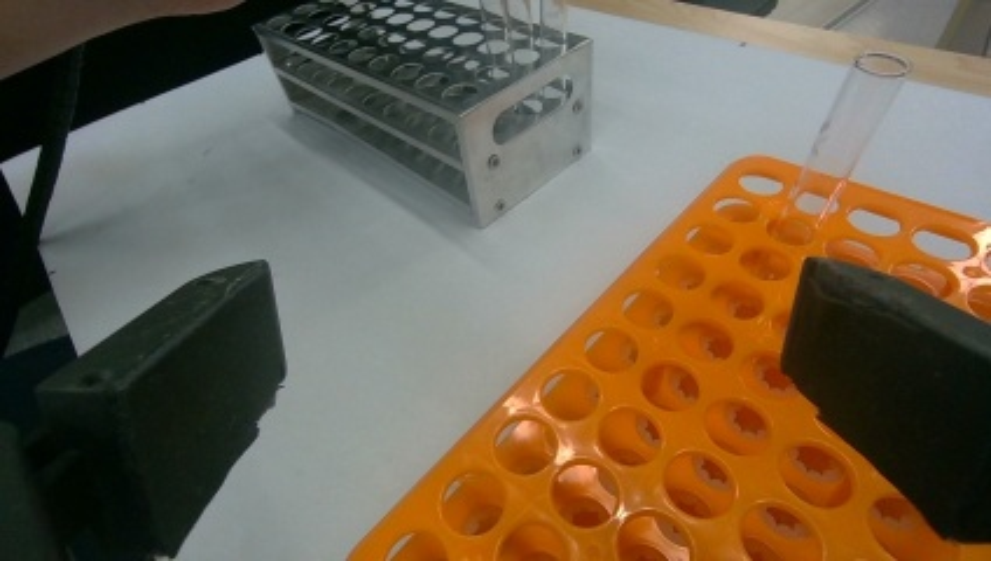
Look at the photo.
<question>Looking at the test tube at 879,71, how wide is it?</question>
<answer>1.4 cm</answer>
